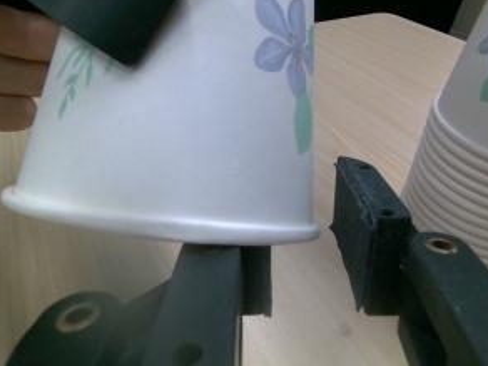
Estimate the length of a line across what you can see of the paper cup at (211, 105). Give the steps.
Actual size ≈ 5.7 cm
Opposite edges: (40, 105), (311, 105)
Size in the image = 311 − 40 = 271 px
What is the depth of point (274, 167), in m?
0.074
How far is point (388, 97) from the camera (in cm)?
38.6
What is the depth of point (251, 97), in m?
0.072
